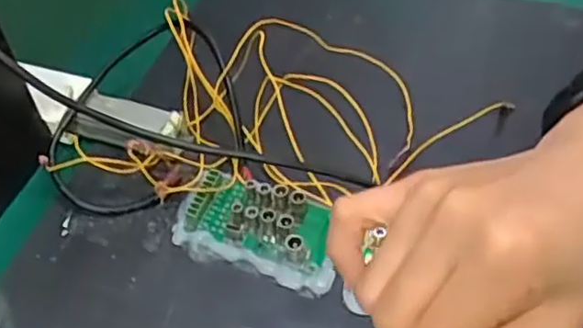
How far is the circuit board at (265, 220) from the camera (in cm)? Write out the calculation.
Opposite edges: (185, 201), (326, 240)
Physical size ~ 7.8 cm
Size in pixels = sqrt((326 - 185)**2 + (240 - 201)**2) = 146 px
Focal length ~ 680 px
Depth = focal length * physical size / size in pixels = 680 * 7.8 / 146 = 36.3 cm
